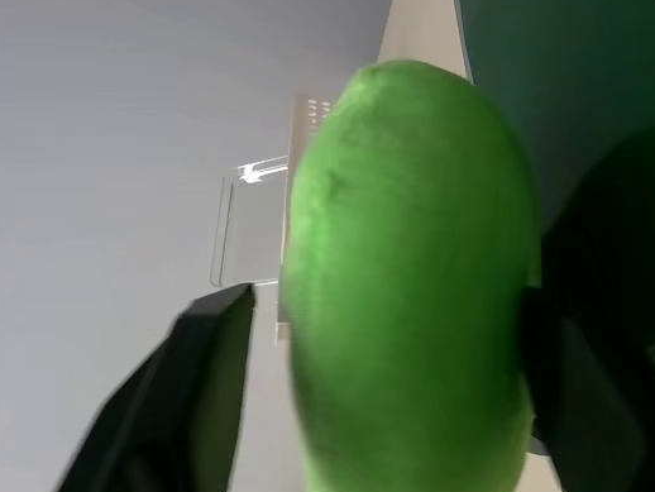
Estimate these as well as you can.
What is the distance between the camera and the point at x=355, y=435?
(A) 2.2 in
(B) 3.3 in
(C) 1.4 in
B
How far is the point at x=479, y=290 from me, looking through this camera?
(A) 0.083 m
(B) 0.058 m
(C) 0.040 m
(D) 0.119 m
A
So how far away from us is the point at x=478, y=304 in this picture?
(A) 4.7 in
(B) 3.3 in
B
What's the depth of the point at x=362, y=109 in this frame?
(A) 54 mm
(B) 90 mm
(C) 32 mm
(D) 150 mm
B
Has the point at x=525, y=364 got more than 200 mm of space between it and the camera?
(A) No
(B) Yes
A
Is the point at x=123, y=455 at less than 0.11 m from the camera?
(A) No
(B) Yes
B
